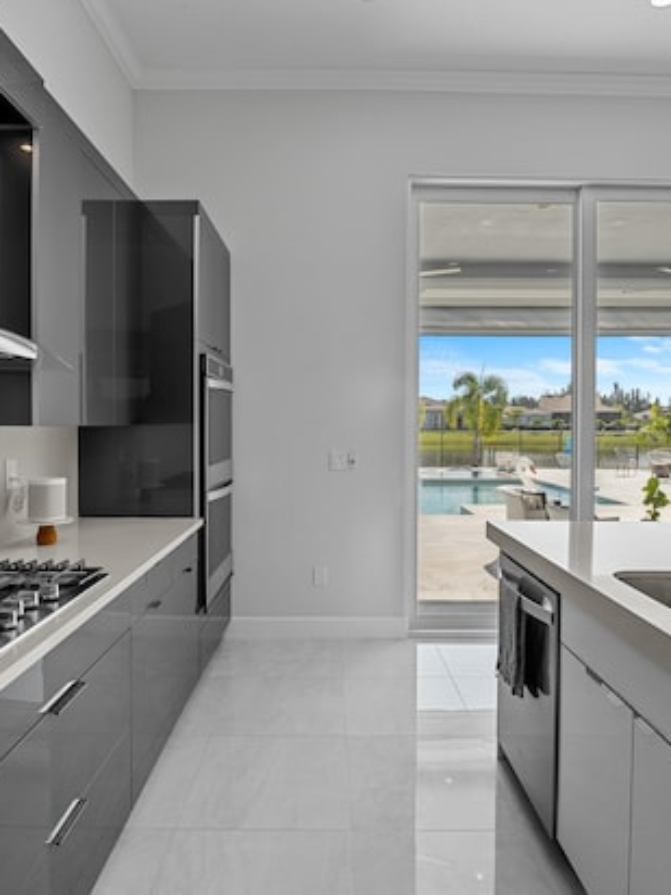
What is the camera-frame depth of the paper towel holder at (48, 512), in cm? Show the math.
Opposite edges: (46, 477), (49, 546)
Real span across the view ≈ 24.3 cm
Span in pixels = √((49 - 46)² + (546 - 477)²) = 69 px
Focal length ≈ 760 px
Depth = focal length · real span / span in pixels = 760 · 24.3 / 69 = 267.7 cm
